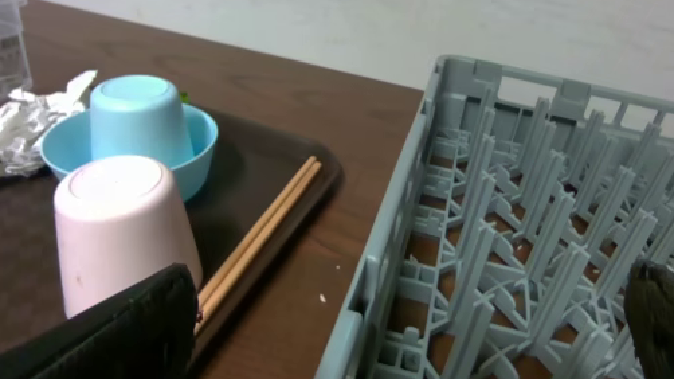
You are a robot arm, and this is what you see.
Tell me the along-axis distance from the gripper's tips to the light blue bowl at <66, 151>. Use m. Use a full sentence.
Along where the gripper points, the separation between its tips and the light blue bowl at <66, 151> is 0.209 metres.
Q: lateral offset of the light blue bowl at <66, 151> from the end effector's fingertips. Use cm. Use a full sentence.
Laterally, the light blue bowl at <66, 151> lies away from the gripper tips by 24.5 centimetres to the left.
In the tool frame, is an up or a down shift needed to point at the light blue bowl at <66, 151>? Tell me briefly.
It's down.
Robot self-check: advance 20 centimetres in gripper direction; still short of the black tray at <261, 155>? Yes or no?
Yes
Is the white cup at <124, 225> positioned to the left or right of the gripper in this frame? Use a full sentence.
In the photo, the white cup at <124, 225> is found to the left of the gripper.
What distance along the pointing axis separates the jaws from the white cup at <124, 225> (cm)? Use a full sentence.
The fingertips would draw even with the white cup at <124, 225> after a forward move of 10.4 centimetres.
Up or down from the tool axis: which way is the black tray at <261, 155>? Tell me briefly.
Move down.
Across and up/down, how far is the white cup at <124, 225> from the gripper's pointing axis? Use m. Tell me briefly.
Shift 0.138 metres to the left and 0.055 metres down.
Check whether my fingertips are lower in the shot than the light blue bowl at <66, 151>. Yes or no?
Yes.
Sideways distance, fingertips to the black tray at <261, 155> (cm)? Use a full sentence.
The TCP must translate sideways to align with the black tray at <261, 155>, by 13.6 centimetres to the left.
